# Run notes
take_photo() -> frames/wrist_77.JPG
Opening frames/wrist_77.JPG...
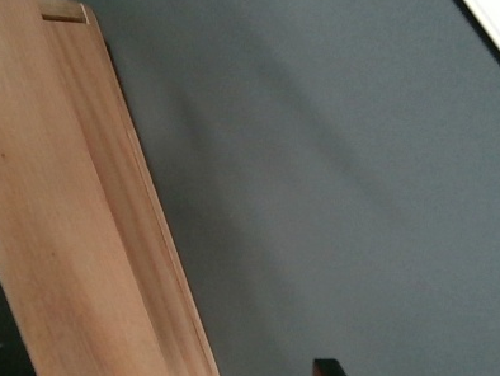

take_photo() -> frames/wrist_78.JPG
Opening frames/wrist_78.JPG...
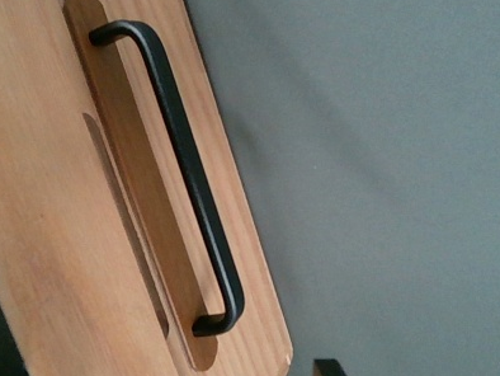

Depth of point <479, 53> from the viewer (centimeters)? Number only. 31.0
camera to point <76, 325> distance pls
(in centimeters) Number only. 18.4
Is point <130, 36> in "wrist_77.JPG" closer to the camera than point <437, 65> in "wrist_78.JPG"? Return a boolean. False
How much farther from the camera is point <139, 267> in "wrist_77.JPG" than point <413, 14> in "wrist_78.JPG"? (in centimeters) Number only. 4.9
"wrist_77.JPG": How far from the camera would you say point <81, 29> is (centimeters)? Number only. 35.9
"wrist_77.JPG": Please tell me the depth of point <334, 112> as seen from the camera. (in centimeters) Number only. 34.7
